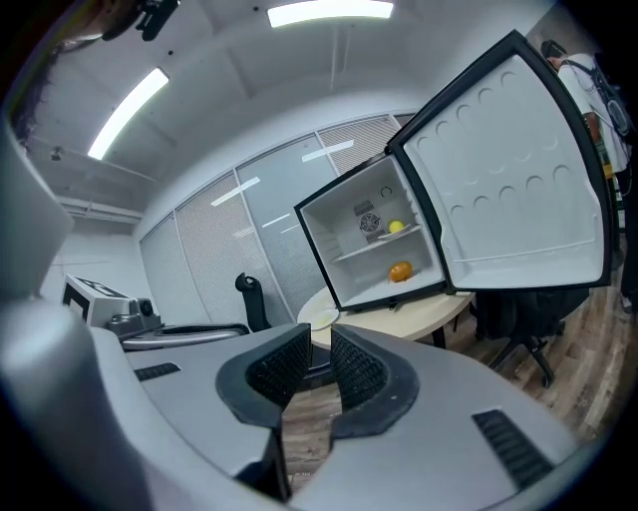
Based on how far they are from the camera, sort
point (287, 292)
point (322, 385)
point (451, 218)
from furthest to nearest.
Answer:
point (287, 292)
point (322, 385)
point (451, 218)

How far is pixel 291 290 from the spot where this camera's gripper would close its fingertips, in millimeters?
1552

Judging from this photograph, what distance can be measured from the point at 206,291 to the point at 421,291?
214.6 centimetres

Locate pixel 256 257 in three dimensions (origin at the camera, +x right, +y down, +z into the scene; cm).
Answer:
(-70.5, 6.8, 159.6)

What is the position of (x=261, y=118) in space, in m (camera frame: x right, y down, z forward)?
(-0.810, -1.848, 1.598)

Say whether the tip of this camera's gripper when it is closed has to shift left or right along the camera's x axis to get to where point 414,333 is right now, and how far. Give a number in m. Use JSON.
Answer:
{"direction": "right", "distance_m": 0.244}

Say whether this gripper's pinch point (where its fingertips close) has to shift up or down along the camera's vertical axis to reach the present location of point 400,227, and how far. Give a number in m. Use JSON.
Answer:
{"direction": "up", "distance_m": 0.133}

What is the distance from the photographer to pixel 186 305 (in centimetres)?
160.9

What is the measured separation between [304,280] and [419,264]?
1.210 meters

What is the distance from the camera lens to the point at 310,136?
160.0cm

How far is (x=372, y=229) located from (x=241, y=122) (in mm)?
2396

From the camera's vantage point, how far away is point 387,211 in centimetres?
60.0

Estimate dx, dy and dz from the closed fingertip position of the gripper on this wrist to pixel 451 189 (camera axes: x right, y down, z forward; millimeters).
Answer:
(301, -194, 154)

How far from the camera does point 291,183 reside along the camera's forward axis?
63.06 inches

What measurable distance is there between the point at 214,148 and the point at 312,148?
1.400m

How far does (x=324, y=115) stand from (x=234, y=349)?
2403 millimetres

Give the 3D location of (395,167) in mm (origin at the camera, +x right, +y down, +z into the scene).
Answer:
(227, -256, 393)

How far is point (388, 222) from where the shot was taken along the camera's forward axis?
0.606 meters

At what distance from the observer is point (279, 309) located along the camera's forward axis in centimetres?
158.6

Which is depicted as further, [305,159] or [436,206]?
[305,159]

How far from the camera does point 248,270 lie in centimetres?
159.5

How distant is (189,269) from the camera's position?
1614mm

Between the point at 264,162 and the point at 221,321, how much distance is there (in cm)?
204.6

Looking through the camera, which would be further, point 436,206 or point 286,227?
point 286,227

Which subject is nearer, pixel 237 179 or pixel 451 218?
pixel 451 218

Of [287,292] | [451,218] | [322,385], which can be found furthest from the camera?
[287,292]

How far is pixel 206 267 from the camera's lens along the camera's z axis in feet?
5.275
